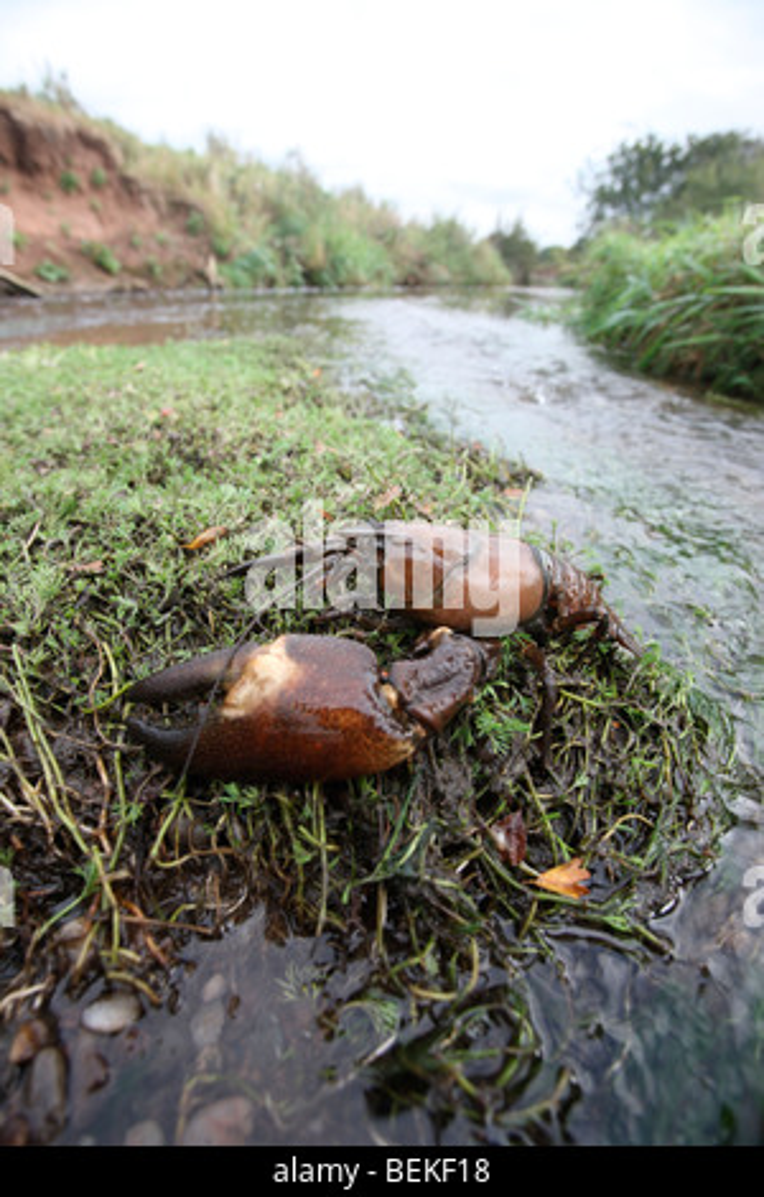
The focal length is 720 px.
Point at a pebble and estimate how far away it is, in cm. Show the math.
Position in the image: (220, 1124)
Opposite edges: (182, 1137), (253, 1111)
Span in the image = √((253 − 182)² + (1137 − 1111)²) = 76 px
Actual span ≈ 1.5 cm
Depth = focal length × actual span / span in the image = 720 × 1.5 / 76 = 14.2 cm
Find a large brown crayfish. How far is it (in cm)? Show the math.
Position in the image: (347, 681)
Opposite edges: (154, 752), (576, 569)
Span in the image = √((576 − 154)² + (752 − 569)²) = 460 px
Actual span ≈ 11.3 cm
Depth = focal length × actual span / span in the image = 720 × 11.3 / 460 = 17.7 cm
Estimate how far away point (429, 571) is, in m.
0.192
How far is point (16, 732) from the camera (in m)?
0.193
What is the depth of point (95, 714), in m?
0.195
